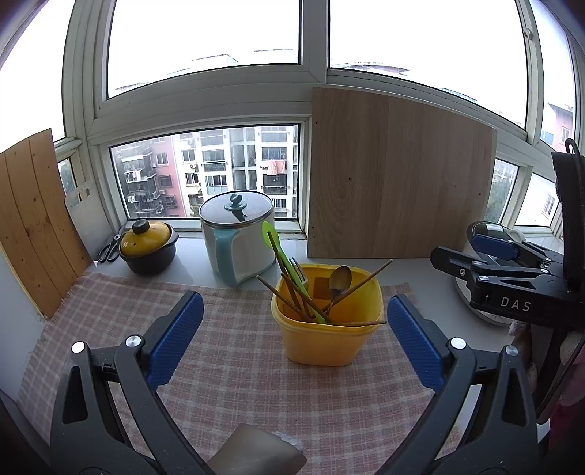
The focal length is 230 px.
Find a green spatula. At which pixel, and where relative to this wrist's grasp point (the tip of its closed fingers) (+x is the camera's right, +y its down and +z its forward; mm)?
(267,230), offset (-34, -35, 170)

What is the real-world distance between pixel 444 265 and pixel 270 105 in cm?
46.7

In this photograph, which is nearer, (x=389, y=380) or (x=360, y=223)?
(x=389, y=380)

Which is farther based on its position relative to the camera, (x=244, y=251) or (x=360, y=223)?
(x=360, y=223)

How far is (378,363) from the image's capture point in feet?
1.055

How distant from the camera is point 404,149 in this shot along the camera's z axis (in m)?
0.455

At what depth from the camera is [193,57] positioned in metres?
0.404

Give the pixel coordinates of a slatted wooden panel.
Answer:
(33, 219)

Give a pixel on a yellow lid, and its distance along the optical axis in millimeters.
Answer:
(148, 247), 458 millimeters

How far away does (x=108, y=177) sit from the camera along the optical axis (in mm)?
553

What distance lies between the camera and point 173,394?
256 millimetres

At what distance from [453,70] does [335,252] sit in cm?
68.4

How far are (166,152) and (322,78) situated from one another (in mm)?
481

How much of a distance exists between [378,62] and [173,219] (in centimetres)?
78.8

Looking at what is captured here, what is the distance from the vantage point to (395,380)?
0.943 feet

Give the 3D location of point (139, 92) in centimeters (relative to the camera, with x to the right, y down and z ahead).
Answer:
(-41.1, -36.9, 40.8)

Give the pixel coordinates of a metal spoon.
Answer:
[339, 280]

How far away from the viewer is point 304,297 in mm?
310

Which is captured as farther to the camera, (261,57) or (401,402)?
(261,57)

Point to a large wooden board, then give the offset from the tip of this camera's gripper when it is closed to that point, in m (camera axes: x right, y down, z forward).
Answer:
(395, 179), offset (0.241, -0.156, 0.355)

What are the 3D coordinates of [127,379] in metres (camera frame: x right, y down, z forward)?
(-0.054, 0.048, 0.046)

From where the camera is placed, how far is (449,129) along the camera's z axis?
42.3 cm

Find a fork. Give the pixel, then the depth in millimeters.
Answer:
(299, 272), 328 millimeters
